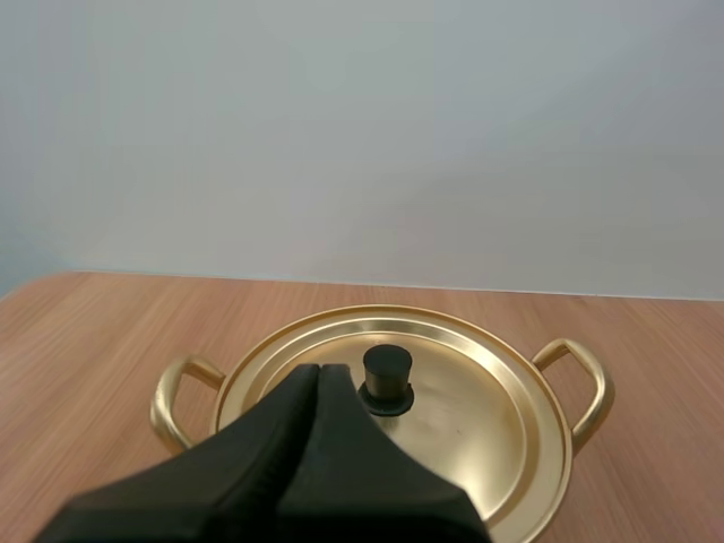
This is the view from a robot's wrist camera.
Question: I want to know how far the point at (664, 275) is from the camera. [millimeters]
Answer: 436mm

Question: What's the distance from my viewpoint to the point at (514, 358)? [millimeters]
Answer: 243mm

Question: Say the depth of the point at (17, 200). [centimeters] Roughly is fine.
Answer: 42cm

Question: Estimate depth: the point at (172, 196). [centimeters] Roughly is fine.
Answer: 41cm

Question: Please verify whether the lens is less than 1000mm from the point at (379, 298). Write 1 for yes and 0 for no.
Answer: 1

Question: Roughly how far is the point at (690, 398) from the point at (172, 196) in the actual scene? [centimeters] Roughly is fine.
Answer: 46cm

